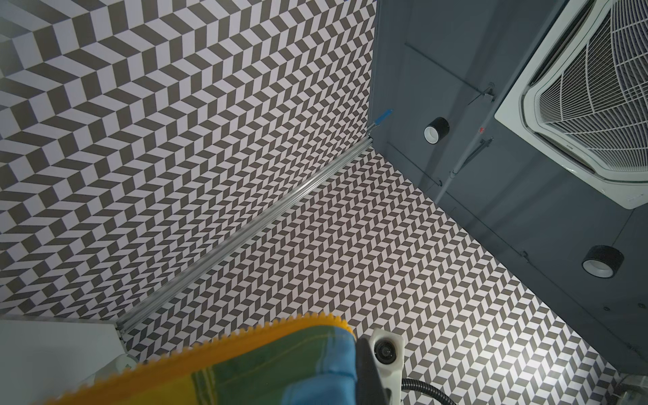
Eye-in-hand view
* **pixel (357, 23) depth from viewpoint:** 531mm
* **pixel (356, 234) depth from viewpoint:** 736mm
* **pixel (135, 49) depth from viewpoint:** 319mm
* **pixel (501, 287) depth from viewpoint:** 665mm
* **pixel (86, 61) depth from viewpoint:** 297mm
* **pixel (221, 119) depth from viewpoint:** 459mm
